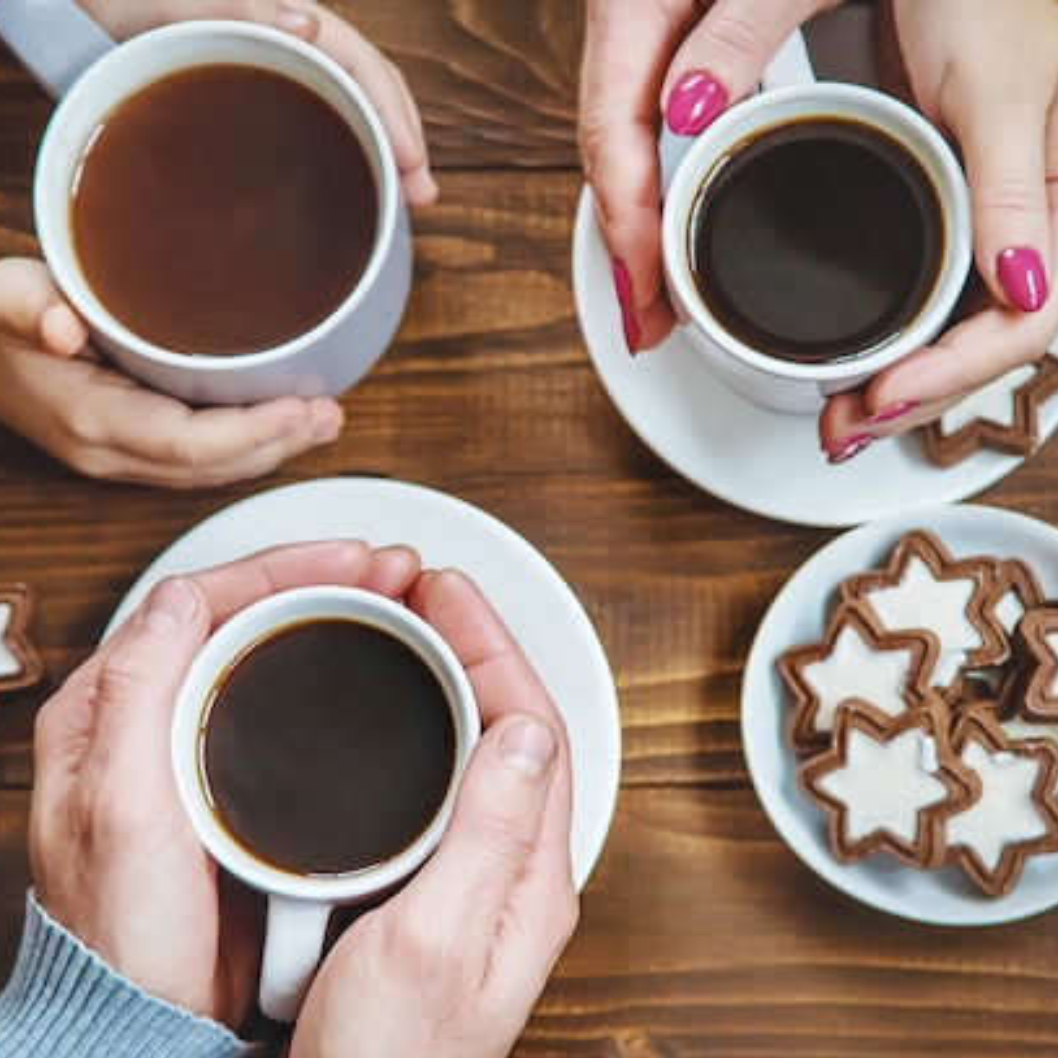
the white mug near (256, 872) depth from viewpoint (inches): 24.5
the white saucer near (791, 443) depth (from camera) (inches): 28.0
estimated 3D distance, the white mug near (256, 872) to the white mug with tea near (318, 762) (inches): 1.6
